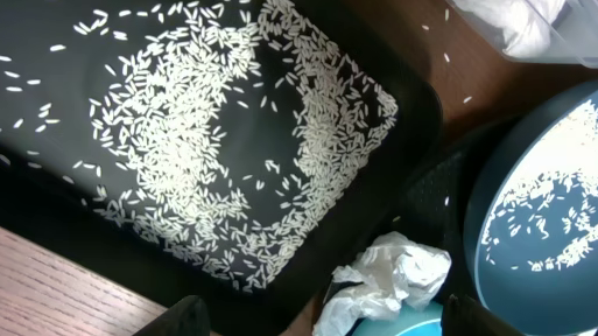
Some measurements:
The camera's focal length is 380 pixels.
If the white tissue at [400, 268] were picked up and set down at the shallow black tray at [16, 196], it would have traveled across the image to the left.
The horizontal direction the shallow black tray at [16, 196] must move in the image to reach the large blue dish at [558, 302] is right.
Distance to the camera of the shallow black tray at [16, 196], compared with the large blue dish at [558, 302]: closer.
In image terms, the vertical direction the shallow black tray at [16, 196] must move to reach the white tissue is down.
In image terms, the vertical direction the shallow black tray at [16, 196] must move to reach the large blue dish at [558, 302] is down.
